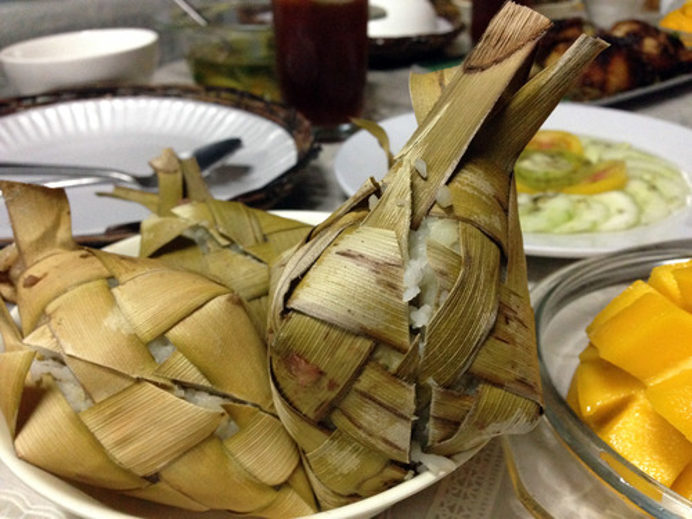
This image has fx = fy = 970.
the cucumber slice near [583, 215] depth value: 0.659 m
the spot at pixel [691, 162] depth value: 0.724 m
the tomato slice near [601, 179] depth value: 0.719 m
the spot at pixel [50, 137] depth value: 0.735 m
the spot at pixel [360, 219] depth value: 0.414 m
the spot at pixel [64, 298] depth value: 0.434 m
